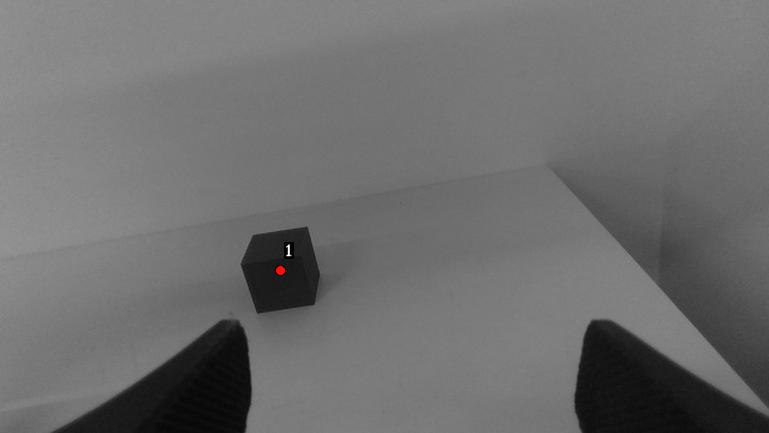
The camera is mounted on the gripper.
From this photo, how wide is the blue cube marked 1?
6.3 cm.
